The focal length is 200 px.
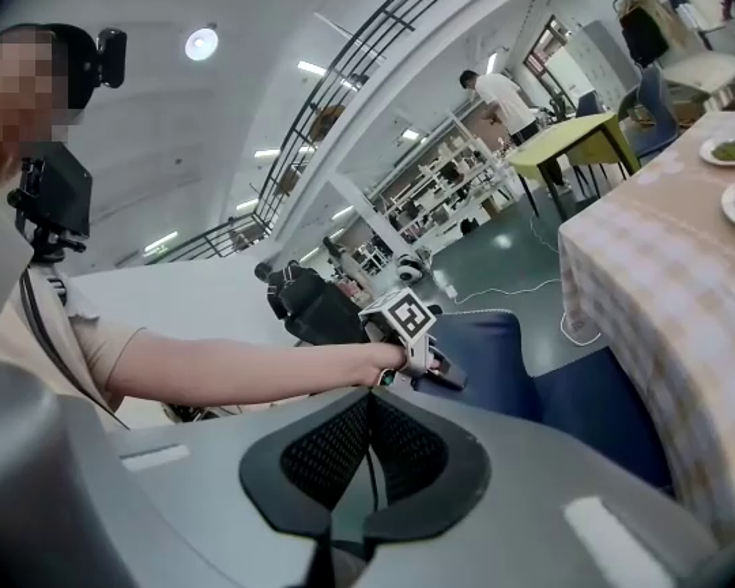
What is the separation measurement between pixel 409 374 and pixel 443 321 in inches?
7.68

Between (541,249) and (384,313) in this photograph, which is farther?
(541,249)

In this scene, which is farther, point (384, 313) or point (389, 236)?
point (389, 236)

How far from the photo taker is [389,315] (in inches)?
10.76

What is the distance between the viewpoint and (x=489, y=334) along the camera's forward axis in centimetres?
42.6

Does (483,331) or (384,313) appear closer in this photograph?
(384,313)

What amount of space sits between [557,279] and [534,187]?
2499 mm

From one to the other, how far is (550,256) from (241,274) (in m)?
3.435

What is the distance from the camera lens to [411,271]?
3.113 meters

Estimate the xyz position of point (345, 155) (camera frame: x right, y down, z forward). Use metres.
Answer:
(-0.383, -2.327, 3.058)

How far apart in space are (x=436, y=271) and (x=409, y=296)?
305.8 centimetres

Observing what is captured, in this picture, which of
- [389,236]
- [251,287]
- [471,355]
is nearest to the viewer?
[471,355]

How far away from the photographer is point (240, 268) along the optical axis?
258.9 cm

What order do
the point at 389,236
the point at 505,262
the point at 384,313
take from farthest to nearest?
the point at 389,236, the point at 505,262, the point at 384,313

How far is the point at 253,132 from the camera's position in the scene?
3820 millimetres

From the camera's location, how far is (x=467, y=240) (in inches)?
123.66

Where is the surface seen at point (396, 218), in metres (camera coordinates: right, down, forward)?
(0.549, -1.416, 3.693)

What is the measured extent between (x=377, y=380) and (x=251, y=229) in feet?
18.243

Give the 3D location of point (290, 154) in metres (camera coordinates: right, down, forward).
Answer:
(-1.616, -2.905, 3.649)

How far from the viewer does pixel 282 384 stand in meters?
0.221

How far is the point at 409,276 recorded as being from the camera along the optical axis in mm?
3192

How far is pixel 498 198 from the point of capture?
3.423 m

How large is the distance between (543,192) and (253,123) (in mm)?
5892
